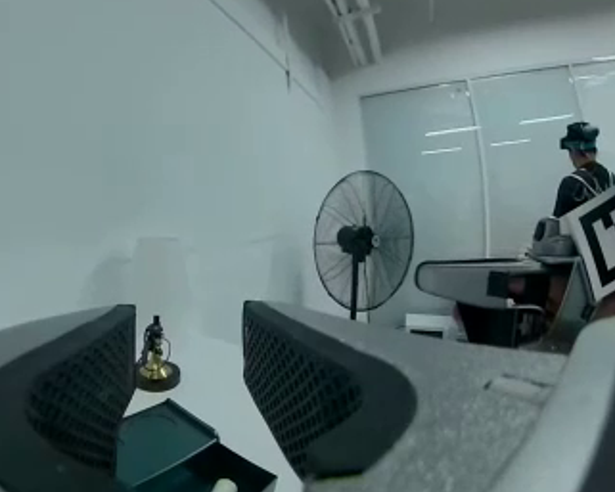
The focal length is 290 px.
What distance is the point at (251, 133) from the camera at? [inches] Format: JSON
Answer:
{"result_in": 54.8}
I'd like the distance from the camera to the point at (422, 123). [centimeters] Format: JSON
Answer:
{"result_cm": 305.0}
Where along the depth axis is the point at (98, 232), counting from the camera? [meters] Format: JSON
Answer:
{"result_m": 0.624}
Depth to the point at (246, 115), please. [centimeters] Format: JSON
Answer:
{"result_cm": 132.5}
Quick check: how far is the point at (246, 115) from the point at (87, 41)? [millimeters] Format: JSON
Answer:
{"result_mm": 902}
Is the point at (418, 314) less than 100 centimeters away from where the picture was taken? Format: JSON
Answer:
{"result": false}
